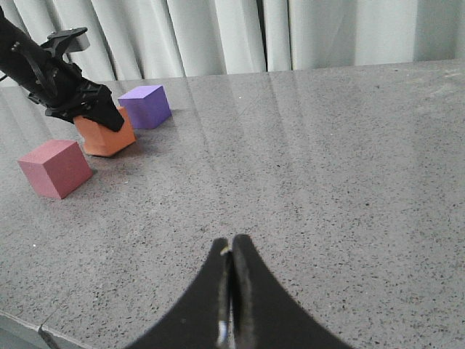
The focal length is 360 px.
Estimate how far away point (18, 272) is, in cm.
38.6
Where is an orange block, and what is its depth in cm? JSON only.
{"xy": [102, 142], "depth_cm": 55.2}
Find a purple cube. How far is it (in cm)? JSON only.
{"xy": [146, 103], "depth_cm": 61.6}
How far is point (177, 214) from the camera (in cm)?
41.2
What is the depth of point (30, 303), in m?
0.344
